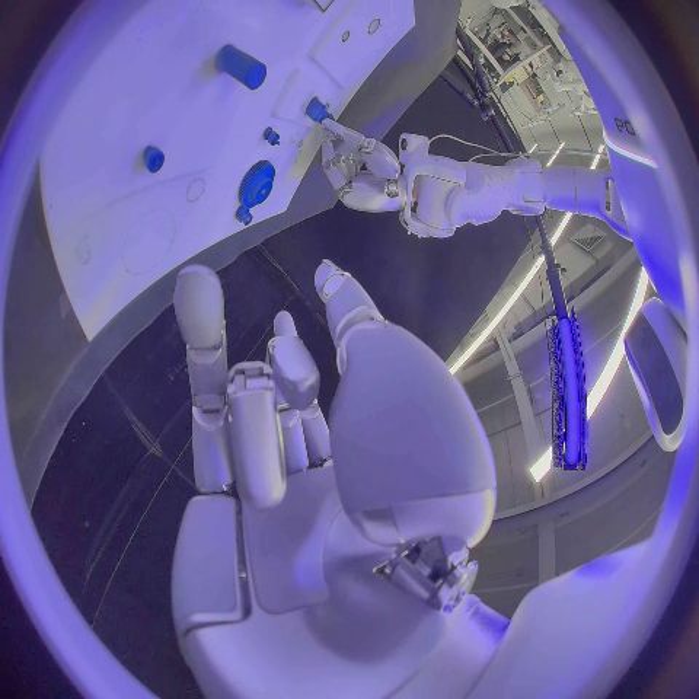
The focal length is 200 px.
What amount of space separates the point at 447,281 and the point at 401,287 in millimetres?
305

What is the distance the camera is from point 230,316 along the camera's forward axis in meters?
0.709

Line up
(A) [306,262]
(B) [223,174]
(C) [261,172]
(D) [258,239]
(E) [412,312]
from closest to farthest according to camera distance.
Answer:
(B) [223,174]
(C) [261,172]
(D) [258,239]
(A) [306,262]
(E) [412,312]

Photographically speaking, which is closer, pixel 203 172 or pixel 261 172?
pixel 203 172

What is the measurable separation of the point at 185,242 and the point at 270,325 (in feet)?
2.118

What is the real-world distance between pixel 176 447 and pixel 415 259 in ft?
4.126

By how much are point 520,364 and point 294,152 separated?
331.2 cm

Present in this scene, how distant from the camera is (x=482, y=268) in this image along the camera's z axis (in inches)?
40.34

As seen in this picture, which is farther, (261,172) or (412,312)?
(412,312)

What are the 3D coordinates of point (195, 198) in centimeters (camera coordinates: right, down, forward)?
(-15.6, -12.7, 15.0)

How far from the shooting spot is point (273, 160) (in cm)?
22.2

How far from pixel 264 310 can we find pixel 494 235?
1367 millimetres

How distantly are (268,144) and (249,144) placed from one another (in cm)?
3.6

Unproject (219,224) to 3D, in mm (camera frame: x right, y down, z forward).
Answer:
(-173, -138, 221)

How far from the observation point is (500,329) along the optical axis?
236.6cm

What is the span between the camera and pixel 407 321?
1124 mm

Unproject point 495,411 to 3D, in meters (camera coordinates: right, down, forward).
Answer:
(2.216, 0.733, 2.298)

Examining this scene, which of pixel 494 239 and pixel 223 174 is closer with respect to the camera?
pixel 223 174

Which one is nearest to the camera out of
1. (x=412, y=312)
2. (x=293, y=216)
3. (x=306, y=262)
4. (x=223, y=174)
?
(x=223, y=174)

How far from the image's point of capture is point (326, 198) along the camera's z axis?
593 millimetres

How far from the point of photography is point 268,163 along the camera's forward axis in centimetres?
21.0

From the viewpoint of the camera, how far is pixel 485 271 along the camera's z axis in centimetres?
103.3

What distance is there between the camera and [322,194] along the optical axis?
0.525m
